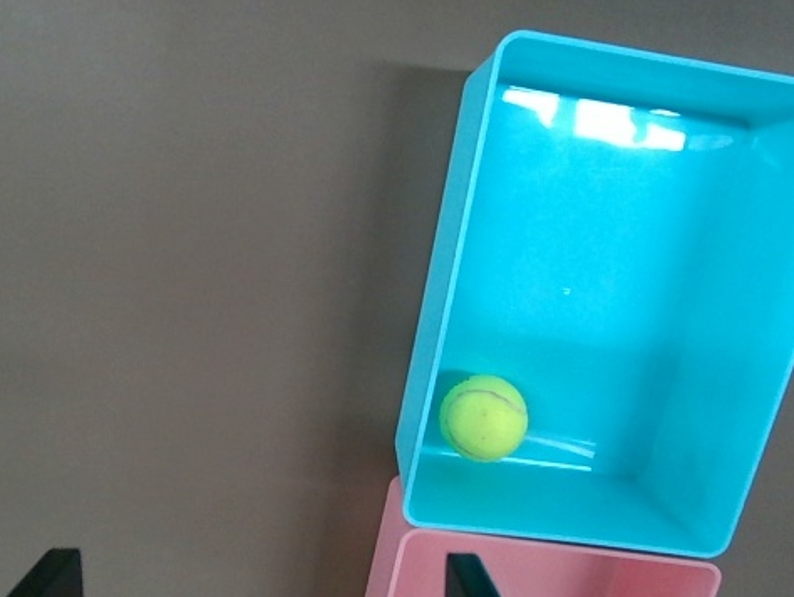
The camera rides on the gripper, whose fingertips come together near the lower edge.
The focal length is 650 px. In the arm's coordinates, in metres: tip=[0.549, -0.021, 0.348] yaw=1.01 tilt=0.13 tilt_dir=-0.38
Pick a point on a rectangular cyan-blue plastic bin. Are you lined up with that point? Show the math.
Rectangular cyan-blue plastic bin: at (637, 235)
Where the gripper would land: (282, 300)
Offset right in the picture ≈ 0.275 m
Offset up in the picture ≈ 0.047 m
Picture right, in the arm's axes = (cos(yaw), sin(yaw)) = (cos(1.01), sin(1.01)) = (0.532, 0.847)
Picture up, in the arm's axes = (-sin(yaw), cos(yaw)) = (-0.847, 0.532)
Move = offset right × picture right + offset up × picture up = 0.275 × (0.532, 0.847) + 0.047 × (-0.847, 0.532) = (0.106, 0.258) m
New position = tip + move = (0.549, -0.021) + (0.106, 0.258) = (0.655, 0.237) m
Length of the move = √(0.106² + 0.258²) = 0.279 m
Lined up (within 0.02 m)? 0.279 ≥ 0.02, so no
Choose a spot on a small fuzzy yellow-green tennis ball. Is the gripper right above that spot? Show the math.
Small fuzzy yellow-green tennis ball: at (484, 411)
Where the gripper would land: (282, 300)
Offset right in the picture ≈ 0.146 m
Offset up in the picture ≈ -0.074 m
Picture right, in the arm's axes = (cos(yaw), sin(yaw)) = (cos(1.01), sin(1.01)) = (0.532, 0.847)
Picture up, in the arm's axes = (-sin(yaw), cos(yaw)) = (-0.847, 0.532)
Move = offset right × picture right + offset up × picture up = 0.146 × (0.532, 0.847) + (-0.074) × (-0.847, 0.532) = (0.140, 0.084) m
New position = tip + move = (0.549, -0.021) + (0.140, 0.084) = (0.689, 0.063) m
Length of the move = √(0.140² + 0.084²) = 0.163 m
Lined up (within 0.02 m)? 0.163 ≥ 0.02, so no
